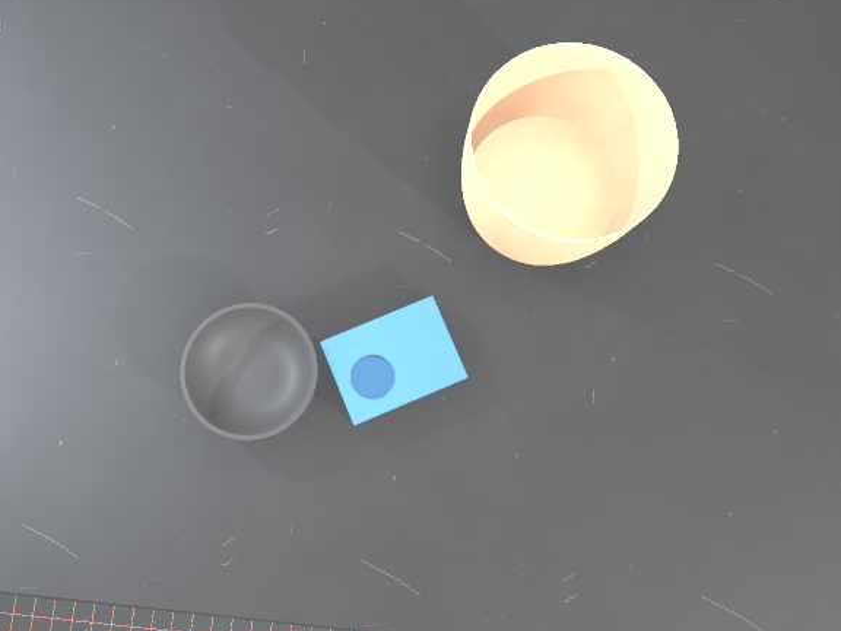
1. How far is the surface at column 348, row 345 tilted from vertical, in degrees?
about 90°
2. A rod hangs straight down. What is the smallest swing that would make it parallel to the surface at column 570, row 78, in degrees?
about 3°
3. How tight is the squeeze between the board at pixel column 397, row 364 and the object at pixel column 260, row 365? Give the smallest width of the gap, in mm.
about 7 mm
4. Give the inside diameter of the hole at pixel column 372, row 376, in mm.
about 31 mm
